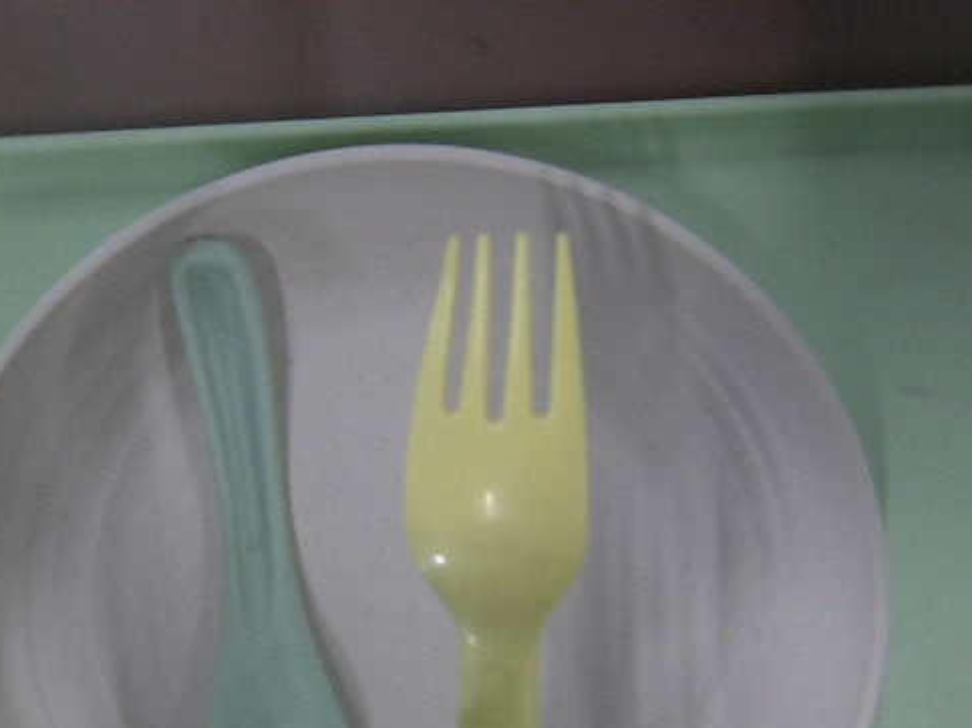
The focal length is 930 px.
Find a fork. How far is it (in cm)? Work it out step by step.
Location: (496, 481)
Edge pixels: (415, 561), (582, 561)
Apparent size = 582 − 415 = 167 px
Physical size ≈ 2.7 cm
Distance = focal length × physical size / apparent size = 930 × 2.7 / 167 = 15.0 cm
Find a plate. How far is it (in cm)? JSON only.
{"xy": [715, 644], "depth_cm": 21.7}
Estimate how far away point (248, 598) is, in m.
0.209
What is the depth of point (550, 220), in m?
0.184
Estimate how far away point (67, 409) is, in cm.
19.6
